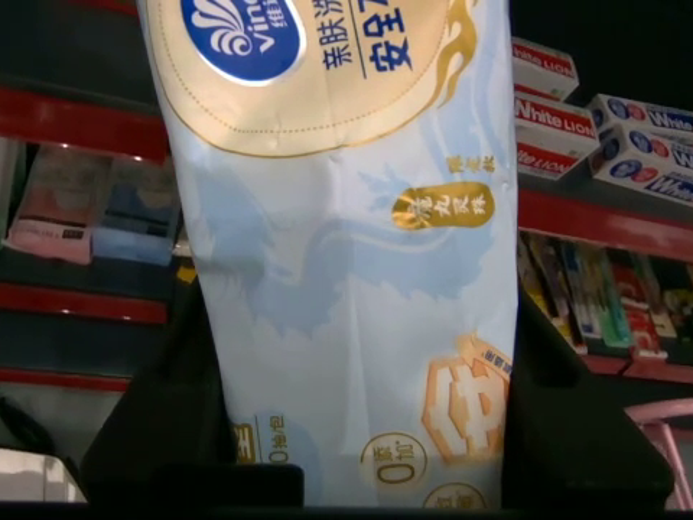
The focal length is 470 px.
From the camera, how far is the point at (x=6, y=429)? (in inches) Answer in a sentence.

From where the picture was taken, the point at (x=6, y=429) is about 38.2 inches away.

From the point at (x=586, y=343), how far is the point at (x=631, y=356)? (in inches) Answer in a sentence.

The point at (x=586, y=343) and the point at (x=631, y=356) sit about 4.2 inches from each other.

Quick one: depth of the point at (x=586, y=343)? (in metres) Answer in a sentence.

Measured from the camera, the point at (x=586, y=343) is 0.943 metres away.

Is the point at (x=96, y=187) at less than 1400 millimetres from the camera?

yes

